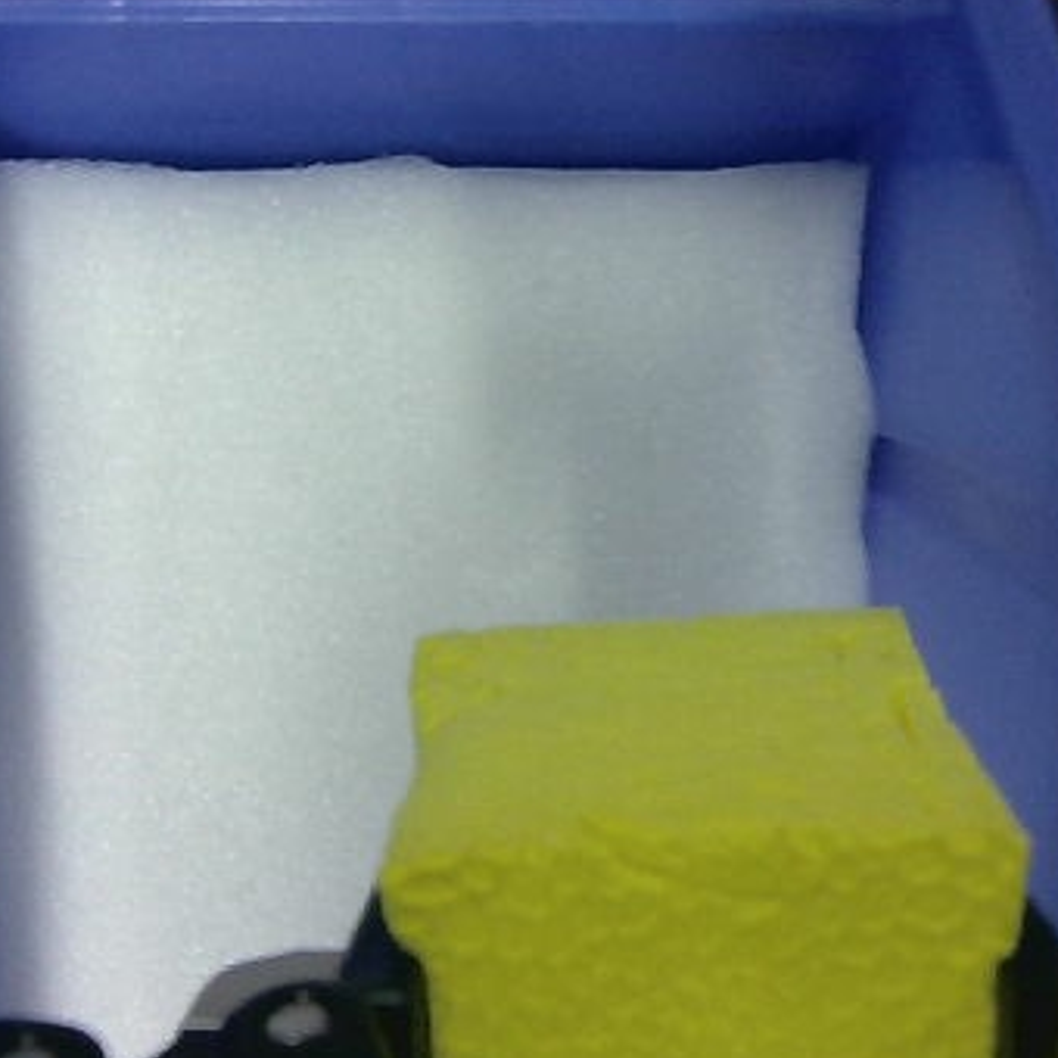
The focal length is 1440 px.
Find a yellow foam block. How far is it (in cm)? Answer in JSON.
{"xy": [704, 860], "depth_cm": 12.0}
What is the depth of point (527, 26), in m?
0.235
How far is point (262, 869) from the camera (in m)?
0.278
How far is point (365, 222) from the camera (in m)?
0.267
